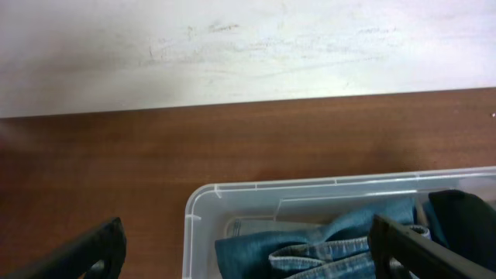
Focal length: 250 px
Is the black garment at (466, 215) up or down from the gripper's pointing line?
down
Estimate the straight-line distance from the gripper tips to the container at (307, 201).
20.0 cm
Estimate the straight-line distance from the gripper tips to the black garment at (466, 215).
25.9 cm
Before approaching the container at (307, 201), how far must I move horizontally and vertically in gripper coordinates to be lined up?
right 6.7 cm, down 11.2 cm
